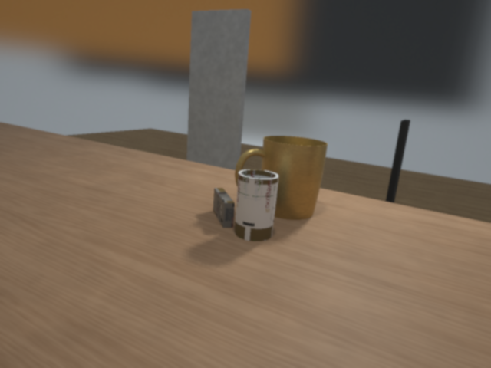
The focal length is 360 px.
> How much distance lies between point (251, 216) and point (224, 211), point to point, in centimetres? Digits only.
4.7
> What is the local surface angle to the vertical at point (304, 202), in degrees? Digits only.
6
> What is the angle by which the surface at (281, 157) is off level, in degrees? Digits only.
89
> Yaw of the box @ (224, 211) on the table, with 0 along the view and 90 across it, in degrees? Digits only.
17
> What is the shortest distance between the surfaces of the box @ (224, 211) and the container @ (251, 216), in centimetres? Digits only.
0.6
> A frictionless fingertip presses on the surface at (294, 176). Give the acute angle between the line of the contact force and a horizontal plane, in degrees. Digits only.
3
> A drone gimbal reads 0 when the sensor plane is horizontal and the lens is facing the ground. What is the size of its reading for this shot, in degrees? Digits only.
75
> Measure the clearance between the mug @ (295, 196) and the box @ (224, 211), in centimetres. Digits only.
1.8
